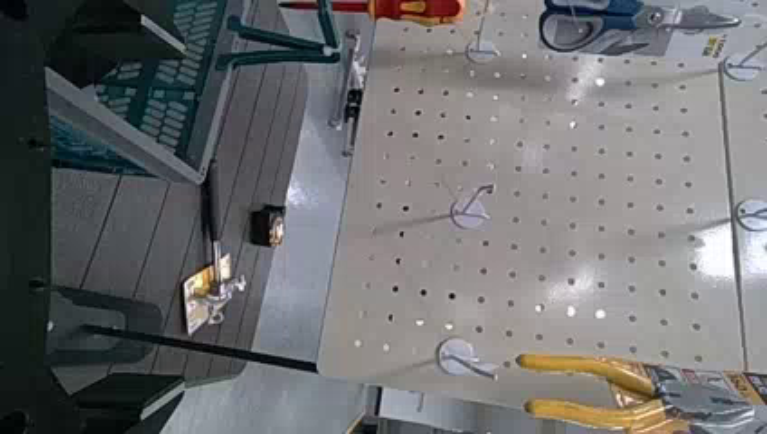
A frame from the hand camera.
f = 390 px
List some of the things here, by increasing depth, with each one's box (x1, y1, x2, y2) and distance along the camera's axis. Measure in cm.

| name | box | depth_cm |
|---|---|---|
| yellow handled pliers | [517, 354, 765, 434] | 26.9 |
| white pegboard hook | [438, 338, 497, 382] | 37.5 |
| teal plastic basket | [51, 0, 226, 175] | 38.0 |
| white pegboard hook | [450, 184, 496, 230] | 41.4 |
| white pegboard hook | [724, 42, 767, 81] | 43.1 |
| white pegboard hook | [467, 0, 501, 63] | 46.6 |
| black handled tool | [203, 159, 223, 297] | 63.6 |
| small black box | [250, 204, 286, 248] | 82.3 |

